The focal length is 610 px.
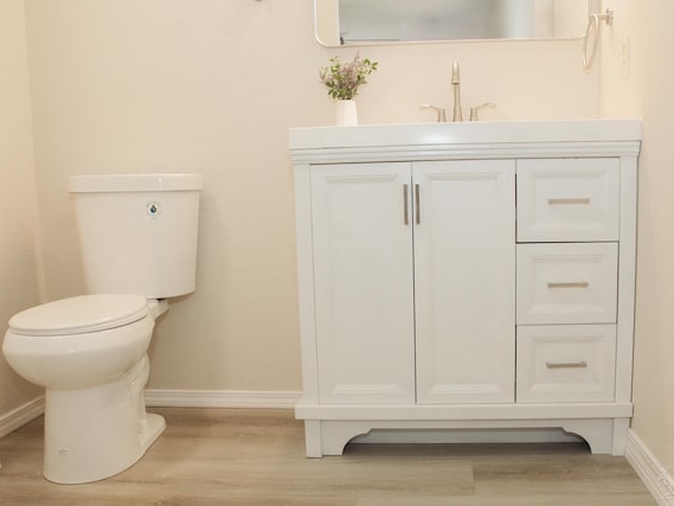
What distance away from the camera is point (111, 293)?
1.95 m

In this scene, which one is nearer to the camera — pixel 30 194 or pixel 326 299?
pixel 326 299

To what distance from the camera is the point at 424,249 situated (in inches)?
64.8

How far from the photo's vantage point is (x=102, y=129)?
219 centimetres

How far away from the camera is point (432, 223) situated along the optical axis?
164cm

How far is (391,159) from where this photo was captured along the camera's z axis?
1.63 metres

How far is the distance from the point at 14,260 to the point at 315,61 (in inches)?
48.8

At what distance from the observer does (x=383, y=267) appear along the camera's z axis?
1.66 metres

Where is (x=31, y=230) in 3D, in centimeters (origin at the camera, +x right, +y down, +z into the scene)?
(-110, -8, 221)

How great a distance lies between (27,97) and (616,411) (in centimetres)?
219

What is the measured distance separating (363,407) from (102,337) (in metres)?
0.72

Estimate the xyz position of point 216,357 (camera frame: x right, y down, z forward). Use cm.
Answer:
(-44, 38, 223)

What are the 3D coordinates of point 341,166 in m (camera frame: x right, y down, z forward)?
(0.01, -0.23, 1.65)

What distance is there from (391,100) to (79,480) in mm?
1492

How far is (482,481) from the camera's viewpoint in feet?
5.17

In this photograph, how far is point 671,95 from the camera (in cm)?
140

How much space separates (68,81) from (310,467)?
1.58 m

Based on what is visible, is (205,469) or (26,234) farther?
(26,234)

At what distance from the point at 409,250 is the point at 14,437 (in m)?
1.42

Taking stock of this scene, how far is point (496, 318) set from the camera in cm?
165

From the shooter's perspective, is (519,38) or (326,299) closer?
(326,299)
